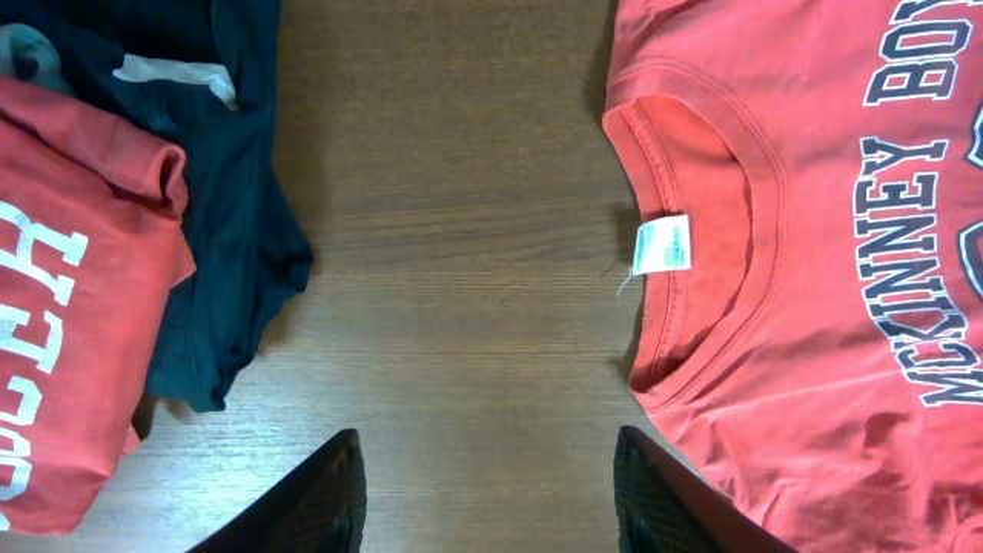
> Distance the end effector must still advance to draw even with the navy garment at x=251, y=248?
18.5 cm
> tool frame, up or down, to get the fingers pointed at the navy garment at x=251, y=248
down
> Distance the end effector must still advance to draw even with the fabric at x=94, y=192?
14.5 cm
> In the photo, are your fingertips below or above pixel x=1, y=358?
below
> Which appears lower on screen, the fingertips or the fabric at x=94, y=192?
the fingertips
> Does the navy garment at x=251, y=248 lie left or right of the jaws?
left
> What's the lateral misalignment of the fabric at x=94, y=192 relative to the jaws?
left by 17.9 cm
